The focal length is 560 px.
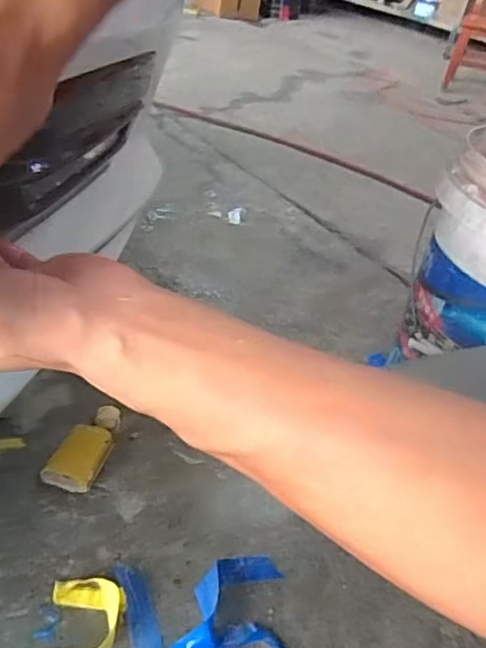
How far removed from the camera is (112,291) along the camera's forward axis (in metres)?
0.25

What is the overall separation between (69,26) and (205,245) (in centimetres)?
88.1

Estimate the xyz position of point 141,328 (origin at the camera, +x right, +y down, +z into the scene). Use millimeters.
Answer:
(-44, 2, 239)

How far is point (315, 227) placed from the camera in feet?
4.04

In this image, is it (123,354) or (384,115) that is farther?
(384,115)

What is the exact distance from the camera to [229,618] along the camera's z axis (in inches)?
20.49

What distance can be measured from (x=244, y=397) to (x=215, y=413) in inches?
0.52

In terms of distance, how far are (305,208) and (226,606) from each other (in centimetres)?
94.1

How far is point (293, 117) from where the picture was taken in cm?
198.6

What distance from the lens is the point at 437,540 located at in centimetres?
19.5

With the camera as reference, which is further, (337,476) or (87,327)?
(87,327)

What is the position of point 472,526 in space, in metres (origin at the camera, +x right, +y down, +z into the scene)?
(0.075, 0.068, 0.193)

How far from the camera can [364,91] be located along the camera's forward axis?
7.766ft

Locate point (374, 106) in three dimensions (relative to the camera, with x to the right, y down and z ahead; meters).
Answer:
(0.482, -0.810, 2.219)

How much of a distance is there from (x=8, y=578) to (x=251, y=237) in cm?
79.5

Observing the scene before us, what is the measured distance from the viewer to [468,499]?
0.20m

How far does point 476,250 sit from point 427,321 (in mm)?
108

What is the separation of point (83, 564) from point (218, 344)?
0.40m

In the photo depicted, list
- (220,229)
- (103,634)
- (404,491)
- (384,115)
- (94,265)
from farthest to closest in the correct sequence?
(384,115), (220,229), (103,634), (94,265), (404,491)

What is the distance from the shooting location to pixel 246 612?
529 millimetres

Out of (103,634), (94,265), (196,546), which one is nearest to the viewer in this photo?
(94,265)

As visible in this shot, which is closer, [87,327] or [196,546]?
[87,327]

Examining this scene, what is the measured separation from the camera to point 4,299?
0.787 ft
